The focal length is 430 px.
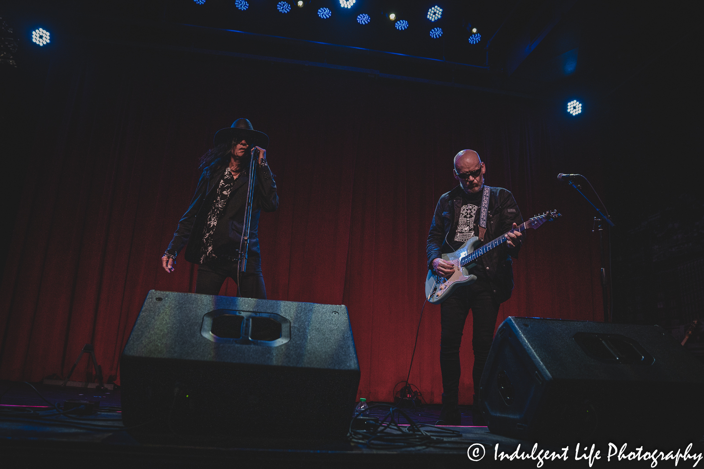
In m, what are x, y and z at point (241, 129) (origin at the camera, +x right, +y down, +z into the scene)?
(-0.71, -0.67, 2.74)

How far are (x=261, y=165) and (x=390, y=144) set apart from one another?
9.58 ft

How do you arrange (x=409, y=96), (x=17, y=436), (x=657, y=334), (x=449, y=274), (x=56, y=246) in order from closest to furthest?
(x=17, y=436), (x=657, y=334), (x=449, y=274), (x=56, y=246), (x=409, y=96)

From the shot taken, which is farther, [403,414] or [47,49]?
[47,49]

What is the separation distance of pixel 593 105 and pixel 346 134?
3.29 meters

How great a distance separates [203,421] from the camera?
4.37 ft

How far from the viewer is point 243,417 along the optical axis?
52.8 inches

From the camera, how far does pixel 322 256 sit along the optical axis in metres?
4.71

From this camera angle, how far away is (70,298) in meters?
4.34

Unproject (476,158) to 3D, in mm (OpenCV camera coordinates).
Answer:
(824, -506, 2838)

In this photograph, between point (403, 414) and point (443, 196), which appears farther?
point (443, 196)

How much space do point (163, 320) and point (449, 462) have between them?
101 centimetres

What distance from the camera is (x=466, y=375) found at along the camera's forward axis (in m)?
4.68

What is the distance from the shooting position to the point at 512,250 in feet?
8.71

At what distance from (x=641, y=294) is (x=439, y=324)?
7.29 feet

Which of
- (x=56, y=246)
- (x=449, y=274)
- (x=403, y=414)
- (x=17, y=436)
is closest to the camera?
(x=17, y=436)

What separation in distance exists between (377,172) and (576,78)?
8.71 ft

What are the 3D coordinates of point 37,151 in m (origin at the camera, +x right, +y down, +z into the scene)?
(-3.33, -0.88, 4.55)

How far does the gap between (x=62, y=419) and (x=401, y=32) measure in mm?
4636

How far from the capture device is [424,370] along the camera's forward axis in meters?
4.61

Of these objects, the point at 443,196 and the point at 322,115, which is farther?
the point at 322,115

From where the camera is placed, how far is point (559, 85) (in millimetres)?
5363

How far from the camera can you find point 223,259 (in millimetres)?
2506
